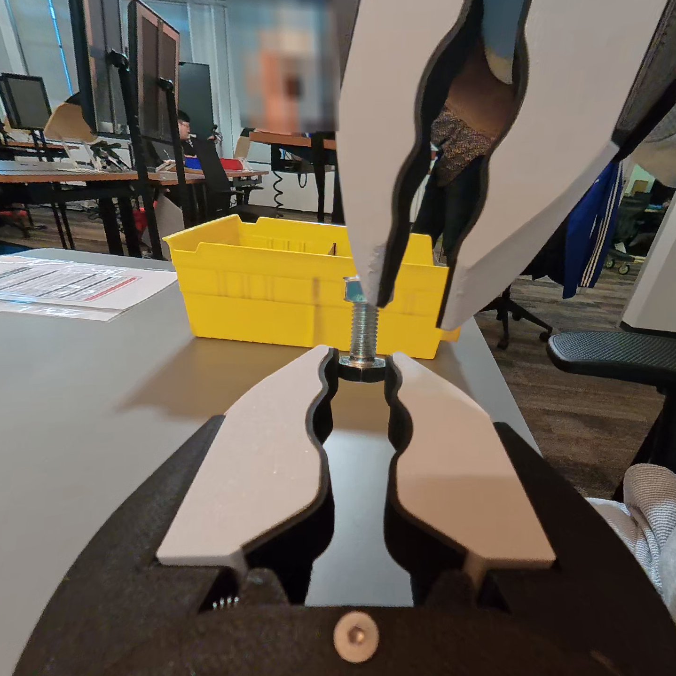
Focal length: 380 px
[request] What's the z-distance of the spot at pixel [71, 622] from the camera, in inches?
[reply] Around 2.1 inches
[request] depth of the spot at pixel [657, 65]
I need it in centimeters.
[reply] Around 8.0 centimeters
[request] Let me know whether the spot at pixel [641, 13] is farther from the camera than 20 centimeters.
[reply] Nope
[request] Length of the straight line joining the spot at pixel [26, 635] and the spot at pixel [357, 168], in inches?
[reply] Around 8.6 inches
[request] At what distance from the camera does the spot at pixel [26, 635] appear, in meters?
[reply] Around 0.151 meters
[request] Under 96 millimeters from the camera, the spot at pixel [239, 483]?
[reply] Yep
